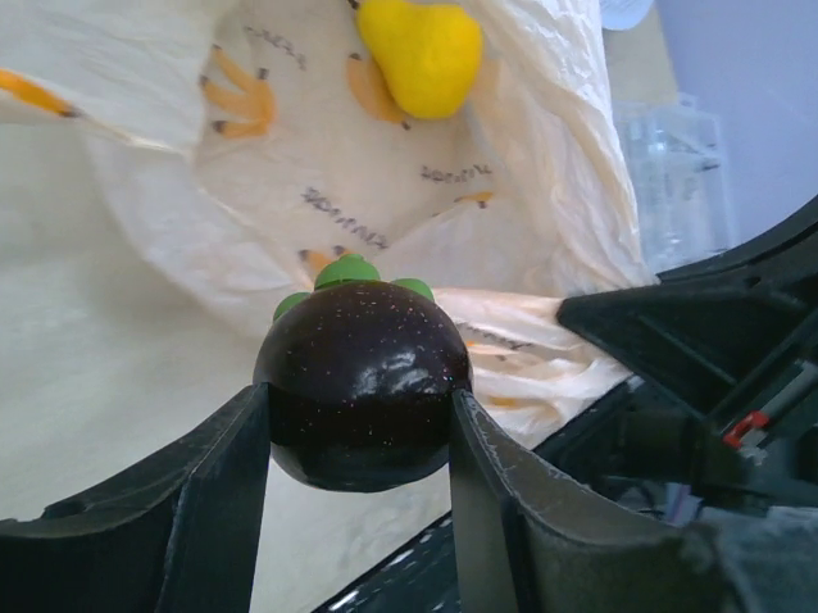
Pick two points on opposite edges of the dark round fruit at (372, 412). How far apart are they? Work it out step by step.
Actual size ≈ 5.7 cm
Opposite edges: (336, 282), (393, 486)
Size in pixels = √((393 - 336)² + (486 - 282)²) = 212 px
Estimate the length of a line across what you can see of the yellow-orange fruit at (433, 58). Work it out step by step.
Actual size ≈ 7.1 cm
Opposite edges: (372, 58), (481, 58)
Size in pixels = 481 - 372 = 109 px
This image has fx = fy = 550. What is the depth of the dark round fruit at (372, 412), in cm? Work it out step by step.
Distance from the camera = focal length · actual size / size in pixels = 550 · 5.7 / 212 = 14.8 cm
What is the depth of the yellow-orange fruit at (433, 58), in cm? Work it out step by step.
Distance from the camera = focal length · actual size / size in pixels = 550 · 7.1 / 109 = 35.8 cm
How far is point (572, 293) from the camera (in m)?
0.262
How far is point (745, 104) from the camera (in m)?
0.594
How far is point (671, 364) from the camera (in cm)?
24.8
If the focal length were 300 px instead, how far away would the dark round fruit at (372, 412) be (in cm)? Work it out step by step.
Distance from the camera = focal length · actual size / size in pixels = 300 · 5.7 / 212 = 8.1 cm
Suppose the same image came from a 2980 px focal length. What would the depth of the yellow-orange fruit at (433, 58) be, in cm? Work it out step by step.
Distance from the camera = focal length · actual size / size in pixels = 2980 · 7.1 / 109 = 194.1 cm
